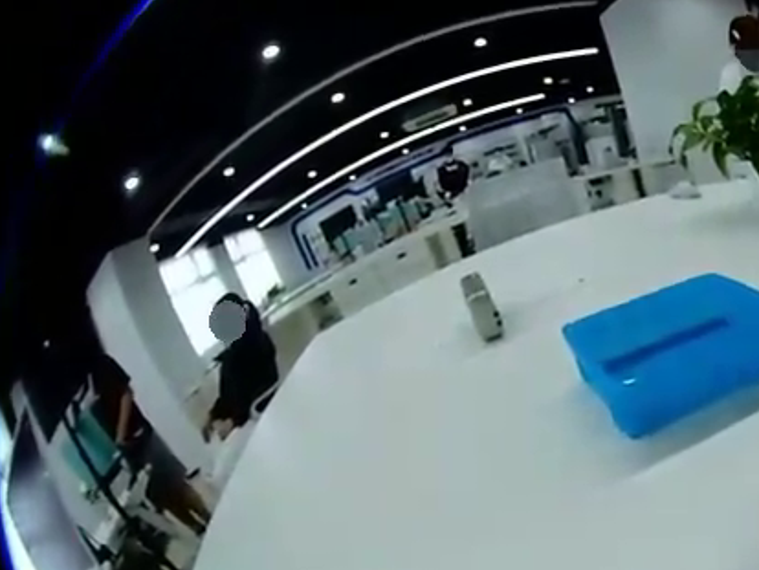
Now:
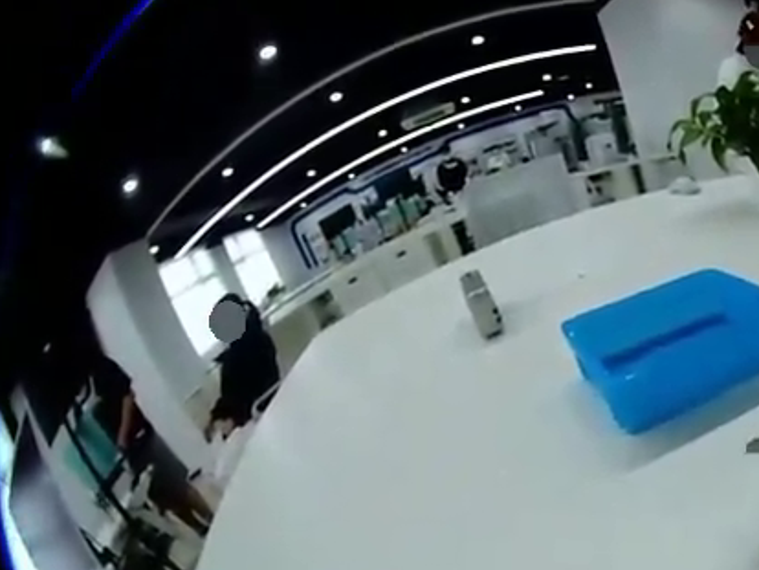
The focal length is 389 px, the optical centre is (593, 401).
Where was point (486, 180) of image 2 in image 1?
[487, 183]
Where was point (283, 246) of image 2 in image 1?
[283, 246]
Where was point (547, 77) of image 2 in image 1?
[548, 81]
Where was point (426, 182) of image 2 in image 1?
[427, 184]
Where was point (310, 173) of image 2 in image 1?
[311, 174]
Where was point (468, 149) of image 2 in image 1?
[469, 151]
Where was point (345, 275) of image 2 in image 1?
[345, 277]
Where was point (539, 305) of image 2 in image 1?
[540, 308]
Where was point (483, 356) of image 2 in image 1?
[483, 359]
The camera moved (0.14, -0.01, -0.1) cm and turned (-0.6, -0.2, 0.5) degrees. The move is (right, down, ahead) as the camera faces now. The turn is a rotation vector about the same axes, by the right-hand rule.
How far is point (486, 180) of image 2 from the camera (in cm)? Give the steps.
Match in image 1: (487, 183)
Lens distortion: too large to triangulate
Depth by eye: about 137.6 cm
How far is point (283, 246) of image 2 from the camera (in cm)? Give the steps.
Match in image 1: (283, 246)
Lens distortion: too large to triangulate
Depth by eye: about 391.2 cm
